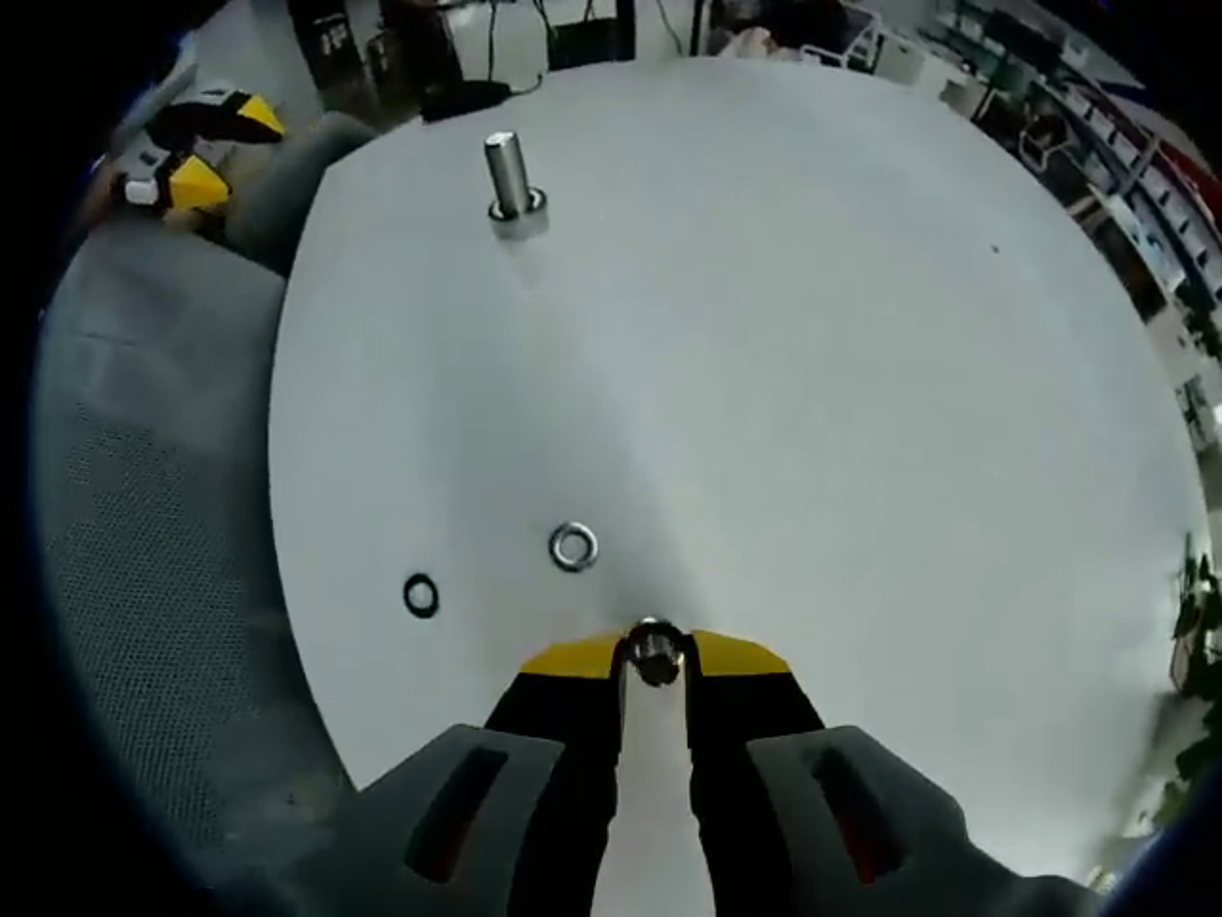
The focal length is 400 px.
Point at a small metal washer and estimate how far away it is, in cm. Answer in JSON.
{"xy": [569, 530], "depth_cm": 15.8}
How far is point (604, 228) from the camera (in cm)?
21.5
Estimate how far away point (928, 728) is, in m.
0.12
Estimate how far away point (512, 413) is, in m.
0.17
